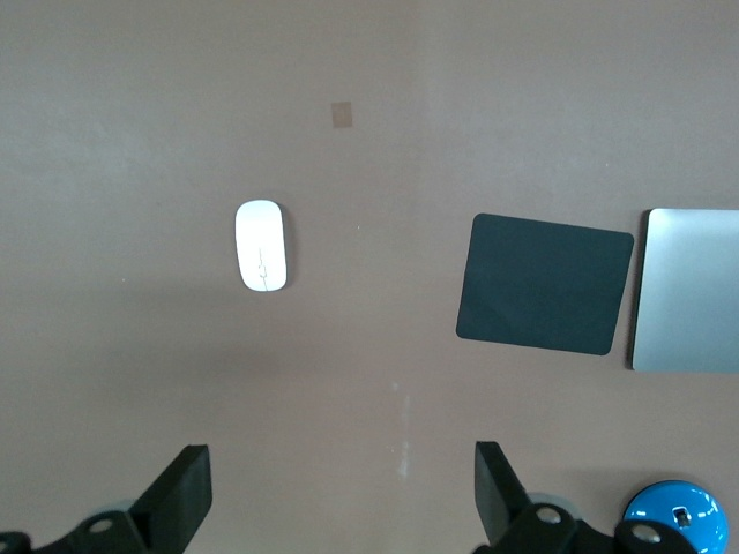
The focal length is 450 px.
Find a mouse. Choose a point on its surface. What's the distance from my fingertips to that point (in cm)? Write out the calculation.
Where the fingertips would meet: pixel (345, 451), depth ≈ 16.4 cm
Mouse: pixel (260, 233), depth ≈ 55.1 cm
Forward = object depth − fingertip depth = 55.1 − 16.4 = 38.7 cm
Right of the fingertips ≈ -12.8 cm
Down from the fingertips ≈ -12.2 cm
Straight-line distance = √(forward² + right² + down²) = √(38.7² + (-12.8)² + (-12.2)²) = 42.5 cm
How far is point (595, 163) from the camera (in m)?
0.543
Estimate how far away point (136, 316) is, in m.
0.576
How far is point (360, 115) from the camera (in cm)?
53.3
